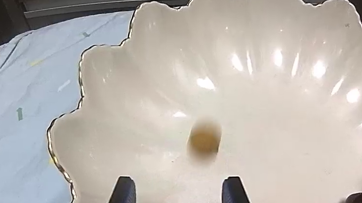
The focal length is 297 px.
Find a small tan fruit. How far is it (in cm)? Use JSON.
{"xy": [204, 138], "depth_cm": 22.5}
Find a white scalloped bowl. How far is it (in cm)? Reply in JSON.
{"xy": [278, 34], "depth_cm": 24.7}
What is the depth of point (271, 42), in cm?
24.9
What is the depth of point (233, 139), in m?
0.226
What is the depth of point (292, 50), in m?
0.248
